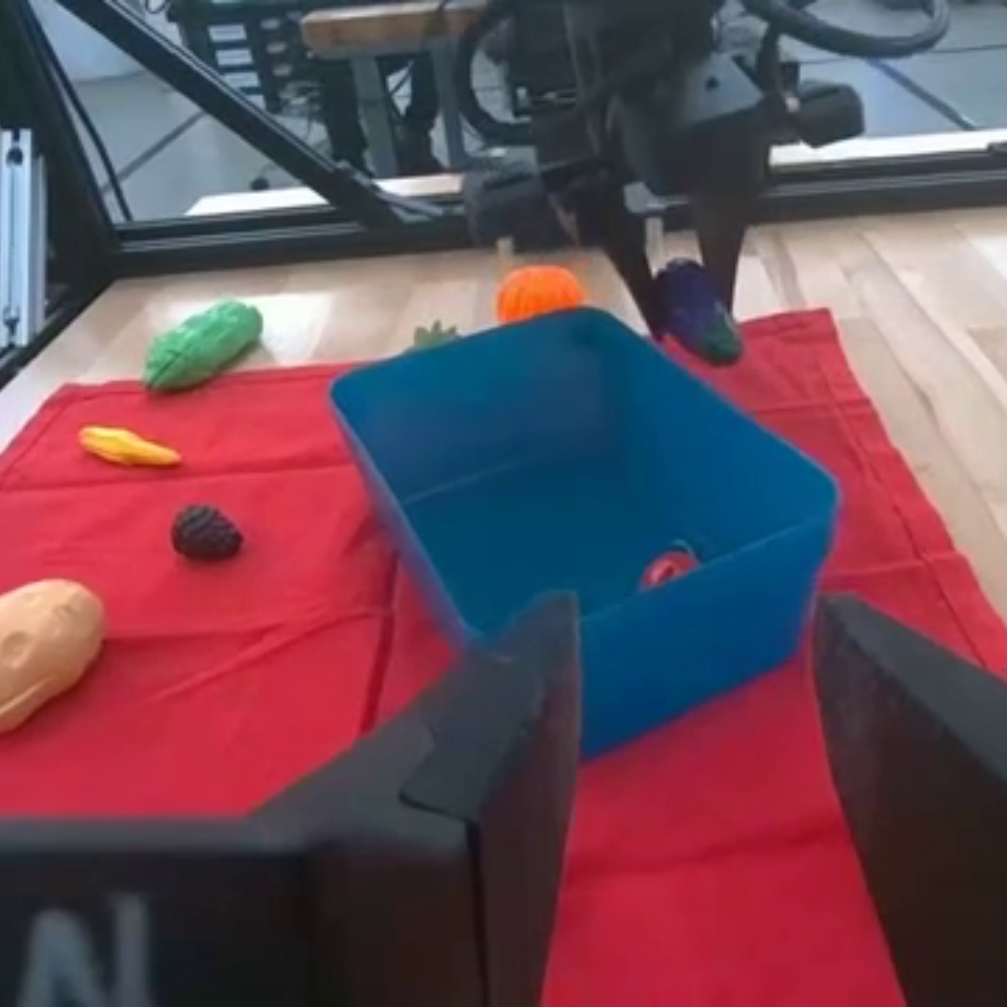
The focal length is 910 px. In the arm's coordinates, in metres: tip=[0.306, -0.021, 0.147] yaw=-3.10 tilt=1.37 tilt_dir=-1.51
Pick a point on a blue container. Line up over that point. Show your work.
Blue container: pixel (555, 457)
Going straight down, the gripper lands: below the image
Gap right in the image: about -0.051 m
Gap up in the image: about 0.297 m
Image right, in the arm's axes = (cos(yaw), sin(yaw)) = (cos(-3.10), sin(-3.10)) = (-0.999, -0.042)
Image up, in the arm's axes = (-sin(yaw), cos(yaw)) = (0.042, -0.999)
Move = gap right * image right + gap up * image up = -0.051 * (-0.999, -0.042) + 0.297 * (0.042, -0.999) = (0.063, -0.295) m
Target = tip + move = (0.306, -0.021) + (0.063, -0.295) = (0.369, -0.316) m
Distance to move = sqrt(0.063^2 + (-0.295)^2) = 0.302 m
Already lined up (within 0.02 m)? 0.302 >= 0.02, so no
